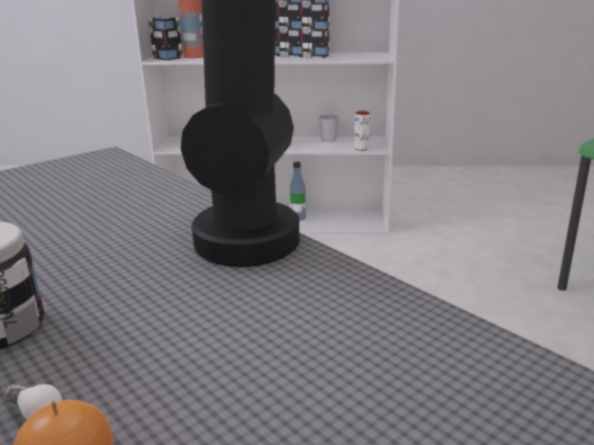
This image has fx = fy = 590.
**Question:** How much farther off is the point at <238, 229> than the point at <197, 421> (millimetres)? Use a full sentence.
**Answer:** Seen from the camera, the point at <238, 229> lies further off than the point at <197, 421> by about 231 mm.

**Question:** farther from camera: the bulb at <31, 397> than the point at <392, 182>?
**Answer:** nope

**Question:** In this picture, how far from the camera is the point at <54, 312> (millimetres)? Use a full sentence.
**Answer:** The z-distance from the camera to the point at <54, 312> is 596 mm.

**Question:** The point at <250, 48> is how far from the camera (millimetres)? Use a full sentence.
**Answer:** From where the picture was taken, the point at <250, 48> is about 597 mm away.

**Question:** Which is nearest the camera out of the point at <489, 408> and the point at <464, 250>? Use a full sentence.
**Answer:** Comparing the point at <489, 408> and the point at <464, 250>, the smaller distance from the camera belongs to the point at <489, 408>.

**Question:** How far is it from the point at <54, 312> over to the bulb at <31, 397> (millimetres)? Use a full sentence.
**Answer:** The distance of the point at <54, 312> from the bulb at <31, 397> is about 168 mm.

